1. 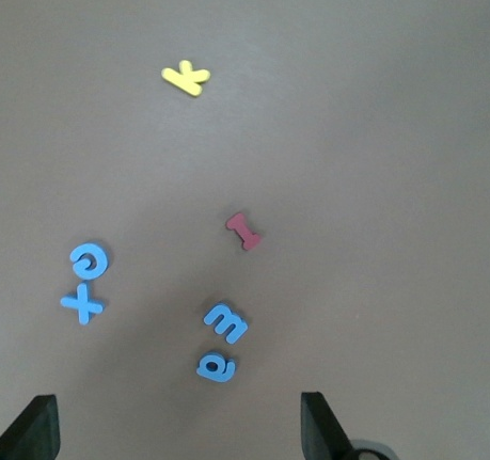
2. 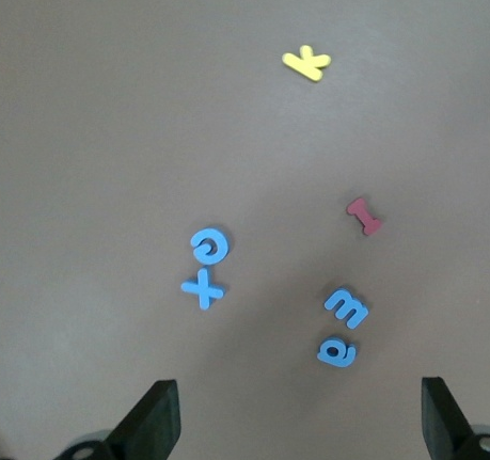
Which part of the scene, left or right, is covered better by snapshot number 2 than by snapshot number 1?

Left

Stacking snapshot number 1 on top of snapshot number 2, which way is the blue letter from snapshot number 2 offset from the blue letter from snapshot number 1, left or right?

Right

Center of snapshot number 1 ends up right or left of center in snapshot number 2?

Right

